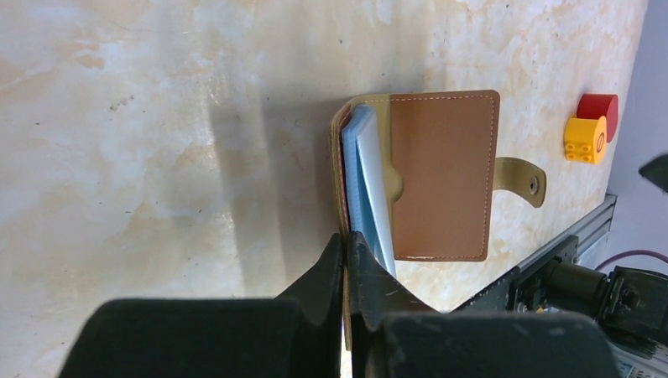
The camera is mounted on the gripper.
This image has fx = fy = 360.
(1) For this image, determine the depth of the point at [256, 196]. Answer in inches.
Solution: About 6.9 in.
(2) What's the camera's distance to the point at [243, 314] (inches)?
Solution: About 1.3 in.
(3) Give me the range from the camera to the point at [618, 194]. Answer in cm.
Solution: About 64.5 cm.
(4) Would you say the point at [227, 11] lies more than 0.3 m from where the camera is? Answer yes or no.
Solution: No.
